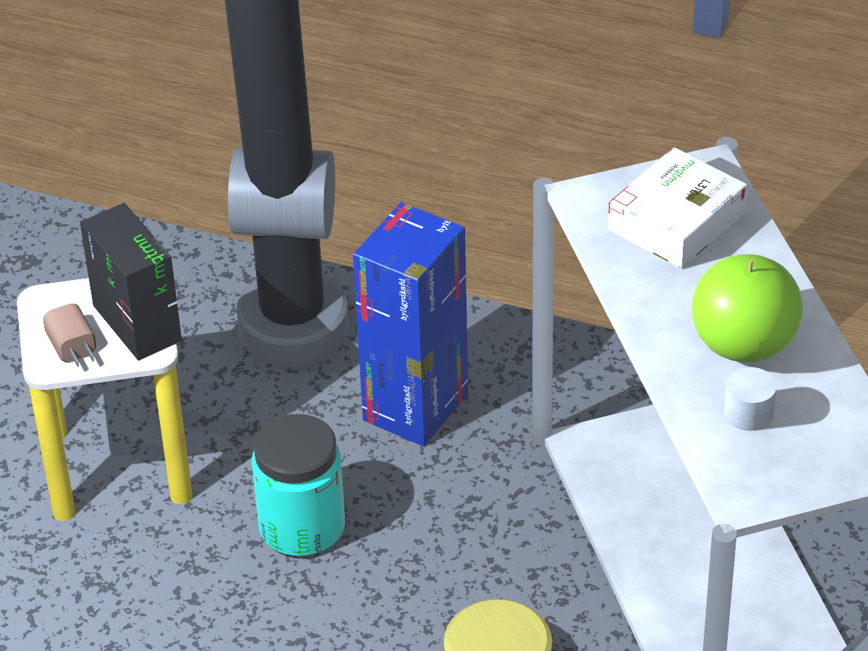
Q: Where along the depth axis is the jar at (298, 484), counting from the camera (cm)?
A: 211 cm.
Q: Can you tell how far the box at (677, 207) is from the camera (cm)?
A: 199 cm.
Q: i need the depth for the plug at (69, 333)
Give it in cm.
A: 208 cm.
